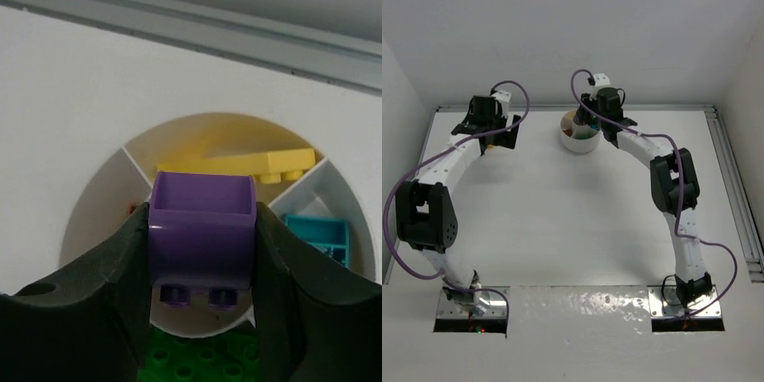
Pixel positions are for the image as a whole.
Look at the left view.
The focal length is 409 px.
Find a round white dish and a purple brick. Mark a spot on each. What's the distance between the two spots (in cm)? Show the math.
Round white dish: pixel (88, 209), depth: about 21.7 cm
Purple brick: pixel (202, 220), depth: about 12.2 cm
Gap across the image: about 6.3 cm
Depth gap = 21.7 - 12.2 = 9.5 cm
Total distance = sqrt(gap across the image^2 + depth gap^2) = sqrt(6.3^2 + 9.5^2) = 11.4 cm
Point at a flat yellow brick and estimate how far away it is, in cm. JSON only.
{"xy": [256, 165], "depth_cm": 18.1}
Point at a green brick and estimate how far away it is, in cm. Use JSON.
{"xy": [202, 365], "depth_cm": 19.3}
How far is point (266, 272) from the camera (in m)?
0.101
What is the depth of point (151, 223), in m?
0.122
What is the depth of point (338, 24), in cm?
34.6
